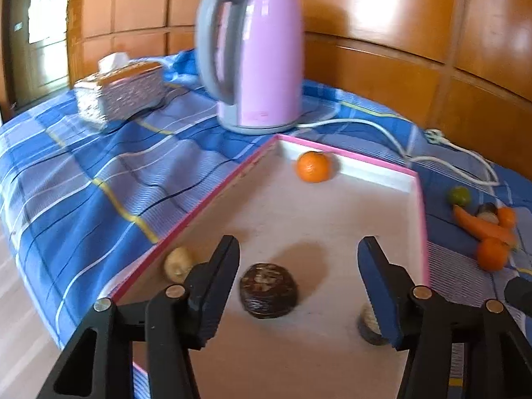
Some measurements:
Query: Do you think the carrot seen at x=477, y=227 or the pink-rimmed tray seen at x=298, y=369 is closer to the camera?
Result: The pink-rimmed tray, by the look of it.
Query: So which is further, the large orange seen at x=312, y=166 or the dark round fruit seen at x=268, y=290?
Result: The large orange is the farther one.
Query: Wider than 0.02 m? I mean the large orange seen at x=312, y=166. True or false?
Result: True.
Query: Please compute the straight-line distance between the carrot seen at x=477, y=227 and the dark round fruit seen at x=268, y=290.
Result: Approximately 25.9 cm.
